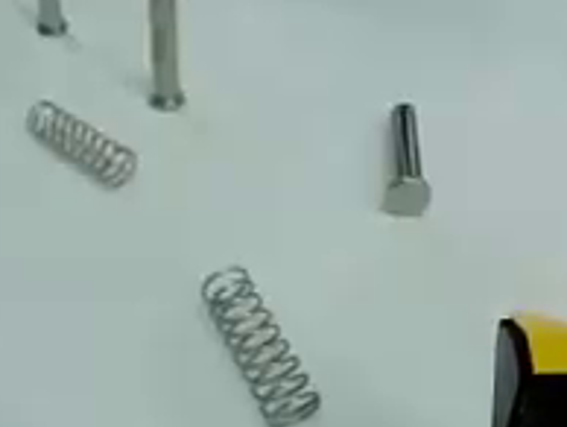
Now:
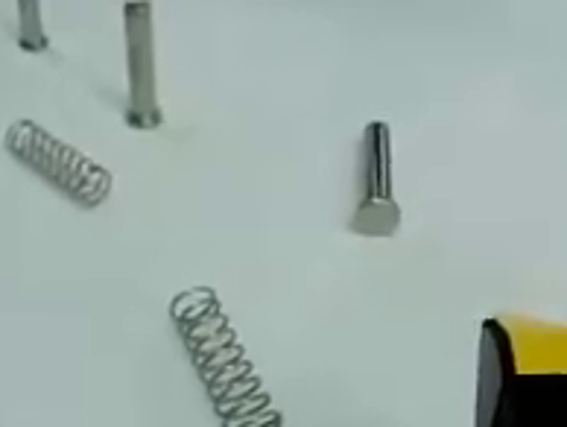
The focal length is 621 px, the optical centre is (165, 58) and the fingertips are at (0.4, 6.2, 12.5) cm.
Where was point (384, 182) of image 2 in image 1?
[414, 163]
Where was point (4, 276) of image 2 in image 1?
[25, 258]
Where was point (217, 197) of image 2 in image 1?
[243, 179]
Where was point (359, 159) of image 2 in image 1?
[386, 140]
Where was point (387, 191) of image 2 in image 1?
[417, 171]
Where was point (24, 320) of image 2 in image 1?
[47, 303]
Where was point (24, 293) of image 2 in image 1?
[47, 276]
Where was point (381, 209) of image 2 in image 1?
[412, 189]
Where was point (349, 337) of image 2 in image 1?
[379, 319]
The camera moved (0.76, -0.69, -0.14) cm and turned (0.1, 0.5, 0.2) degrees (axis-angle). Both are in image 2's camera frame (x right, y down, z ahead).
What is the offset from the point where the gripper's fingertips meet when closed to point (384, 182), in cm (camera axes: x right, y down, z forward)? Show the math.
Same point in image 1: (414, 163)
Lens distortion: too large to triangulate
Depth by eye ~ 22.2 cm
Right of the camera ~ 8.3 cm
Down from the camera ~ 4.7 cm
From the fingertips = (right, down, depth) - fingertips = (8.3, 4.7, 22.2) - (0.4, 6.2, 12.5) = (7.9, -1.5, 9.7) cm
Is that point where the fingertips would close? no
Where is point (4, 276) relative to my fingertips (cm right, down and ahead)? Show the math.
Same point in image 1: (25, 258)
Lens distortion: too large to triangulate
Depth by eye ~ 20.3 cm
Right of the camera ~ -5.6 cm
Down from the camera ~ 7.7 cm
From the fingertips = (right, down, depth) - fingertips = (-5.6, 7.7, 20.3) - (0.4, 6.2, 12.5) = (-6.0, 1.5, 7.8) cm
Is that point where the fingertips would close? no
